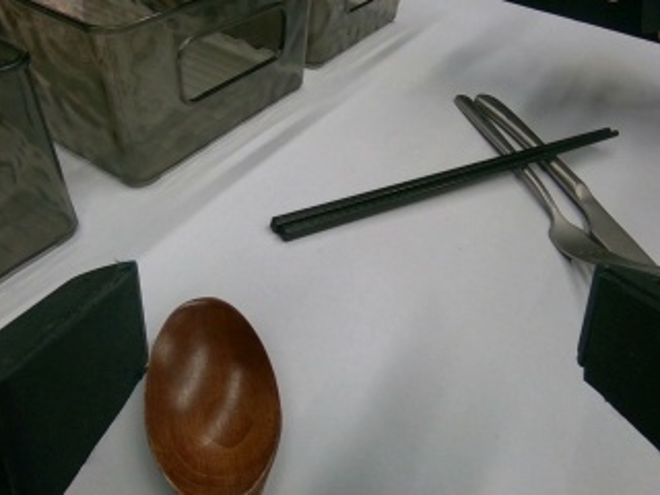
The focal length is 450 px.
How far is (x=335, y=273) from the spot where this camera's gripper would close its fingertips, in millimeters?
88

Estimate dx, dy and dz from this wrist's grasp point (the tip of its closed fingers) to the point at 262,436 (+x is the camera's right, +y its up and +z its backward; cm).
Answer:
(-2.8, -5.1, -2.5)

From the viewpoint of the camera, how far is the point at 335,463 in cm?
14.7

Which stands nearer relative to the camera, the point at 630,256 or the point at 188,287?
the point at 188,287

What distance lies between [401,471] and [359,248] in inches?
3.90

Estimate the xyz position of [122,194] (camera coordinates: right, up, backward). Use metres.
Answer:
(-0.101, 0.026, -0.217)

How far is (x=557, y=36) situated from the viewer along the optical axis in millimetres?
441

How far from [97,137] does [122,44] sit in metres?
0.052

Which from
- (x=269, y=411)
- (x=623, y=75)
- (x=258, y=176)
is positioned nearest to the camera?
(x=269, y=411)

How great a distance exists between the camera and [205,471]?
0.129 m

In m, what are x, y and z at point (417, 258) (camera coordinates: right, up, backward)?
(0.042, -0.005, -0.214)

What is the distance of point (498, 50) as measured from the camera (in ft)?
1.300

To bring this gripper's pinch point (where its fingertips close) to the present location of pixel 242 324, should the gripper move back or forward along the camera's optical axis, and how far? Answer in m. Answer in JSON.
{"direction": "forward", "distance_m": 0.044}

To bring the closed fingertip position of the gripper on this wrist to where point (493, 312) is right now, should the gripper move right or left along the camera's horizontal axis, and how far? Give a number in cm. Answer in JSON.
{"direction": "right", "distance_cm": 6.5}

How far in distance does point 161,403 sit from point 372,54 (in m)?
0.311

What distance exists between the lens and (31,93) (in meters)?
0.151

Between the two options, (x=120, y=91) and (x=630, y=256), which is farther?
(x=630, y=256)

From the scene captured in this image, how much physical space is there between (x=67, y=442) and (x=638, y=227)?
0.939 ft

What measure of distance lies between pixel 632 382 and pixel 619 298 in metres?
0.014

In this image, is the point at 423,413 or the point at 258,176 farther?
the point at 258,176

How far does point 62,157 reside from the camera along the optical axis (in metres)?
0.228

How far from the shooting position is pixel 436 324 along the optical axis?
0.624 feet

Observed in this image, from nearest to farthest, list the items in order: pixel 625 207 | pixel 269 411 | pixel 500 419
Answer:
1. pixel 269 411
2. pixel 500 419
3. pixel 625 207

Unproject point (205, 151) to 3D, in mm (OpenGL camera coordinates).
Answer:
(-69, 53, -247)

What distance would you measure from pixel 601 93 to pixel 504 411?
1.025ft

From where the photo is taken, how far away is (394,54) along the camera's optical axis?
1.191ft

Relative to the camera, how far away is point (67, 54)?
0.591 ft
